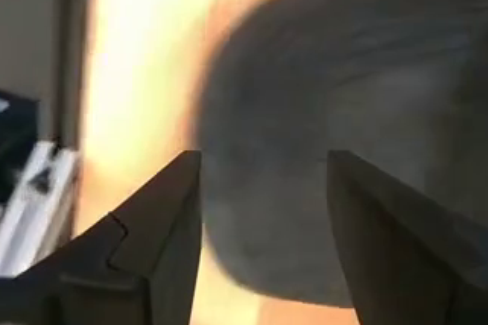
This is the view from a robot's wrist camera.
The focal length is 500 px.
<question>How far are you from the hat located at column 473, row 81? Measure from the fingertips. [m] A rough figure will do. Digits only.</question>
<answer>0.09</answer>
